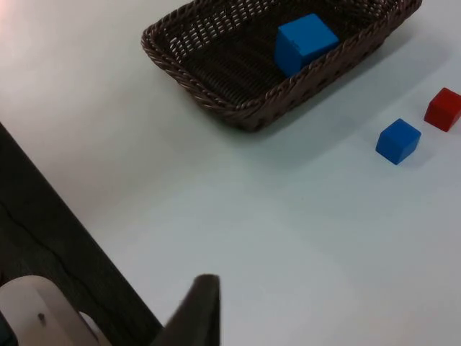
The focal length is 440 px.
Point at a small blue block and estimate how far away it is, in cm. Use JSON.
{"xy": [399, 140], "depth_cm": 45.2}
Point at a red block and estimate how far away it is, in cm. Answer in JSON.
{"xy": [444, 111], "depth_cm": 47.1}
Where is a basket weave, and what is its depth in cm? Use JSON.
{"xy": [213, 45], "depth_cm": 58.5}
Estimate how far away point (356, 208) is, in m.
0.447
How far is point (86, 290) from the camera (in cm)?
127.0
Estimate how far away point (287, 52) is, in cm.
51.0
